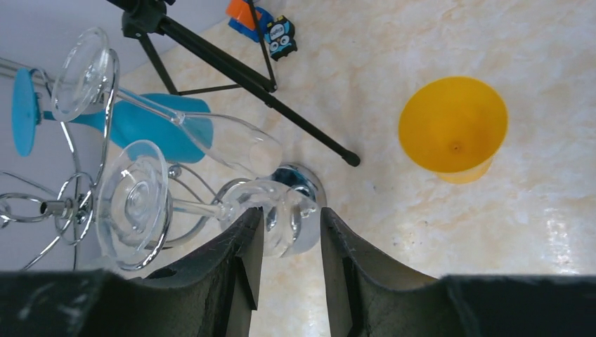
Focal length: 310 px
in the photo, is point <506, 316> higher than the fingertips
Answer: No.
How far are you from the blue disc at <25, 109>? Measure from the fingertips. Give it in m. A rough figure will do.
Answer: 0.25 m.
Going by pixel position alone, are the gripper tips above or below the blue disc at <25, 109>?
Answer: Below.
